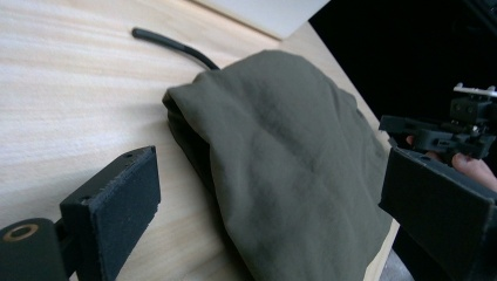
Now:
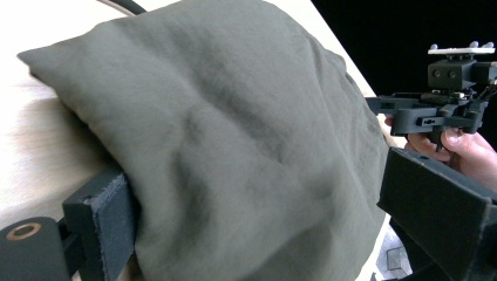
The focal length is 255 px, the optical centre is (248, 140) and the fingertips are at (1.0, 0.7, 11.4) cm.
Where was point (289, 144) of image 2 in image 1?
[318, 160]
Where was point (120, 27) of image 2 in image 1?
[212, 77]
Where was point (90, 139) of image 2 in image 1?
[186, 150]
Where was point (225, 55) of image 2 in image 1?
[276, 99]
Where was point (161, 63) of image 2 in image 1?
[235, 102]
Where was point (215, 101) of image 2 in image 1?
[268, 129]
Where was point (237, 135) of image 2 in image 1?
[284, 153]
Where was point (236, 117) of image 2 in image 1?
[283, 141]
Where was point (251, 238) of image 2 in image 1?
[298, 219]
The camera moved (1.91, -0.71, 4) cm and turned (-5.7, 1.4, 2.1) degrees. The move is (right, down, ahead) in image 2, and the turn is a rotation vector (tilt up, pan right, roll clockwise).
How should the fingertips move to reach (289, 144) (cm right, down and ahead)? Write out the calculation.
Match in image 1: (318, 160)
Lens distortion: small
With the camera's turn undone = (318, 160) rotated by (5.7, -1.4, -2.1) degrees = (311, 132)
Parallax in x = 311 − 289 = 22 px
Pixels from centre = 311 − 248 = 63 px
Depth = (focal length × move right − pixels from centre × move ahead) / parallax = (255 × 1.91 − 63 × 4) / 22 = (487.05 − 252) / 22 = 235.05 / 22 = 10.7 cm
Right of the camera = (x − centre x) × depth / focal length = (289 − 248) × 10.7 / 255 = 1.7 cm
Down from the camera = (y − centre y) × depth / focal length = (144 − 140) × 10.7 / 255 = 0.2 cm
Offset = (right, down, depth) − fingertips = (1.7, 0.2, 10.7) − (1.0, 0.7, 11.4) = (0.7, -0.5, -0.7) cm
Would closing now pinch that exact spot? yes
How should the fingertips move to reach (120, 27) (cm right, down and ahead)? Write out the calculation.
Match in image 1: (212, 77)
Lens distortion: small
With the camera's turn undone = (212, 77) rotated by (5.7, -1.4, -2.1) degrees = (202, 51)
Parallax in x = 202 − 120 = 82 px
Pixels from centre = 202 − 248 = -46 px
Depth = (focal length × move right − pixels from centre × move ahead) / parallax = (255 × 1.91 − (-46) × 4) / 82 = (487.05 − (-184)) / 82 = 671.05 / 82 = 8.2 cm
Right of the camera = (x − centre x) × depth / focal length = (120 − 248) × 8.2 / 255 = -4.1 cm
Down from the camera = (y − centre y) × depth / focal length = (27 − 140) × 8.2 / 255 = -3.6 cm
Offset = (right, down, depth) − fingertips = (-4.1, -3.6, 8.2) − (1.0, 0.7, 11.4) = (-5.1, -4.3, -3.2) cm
Would closing now pinch that exact spot? no
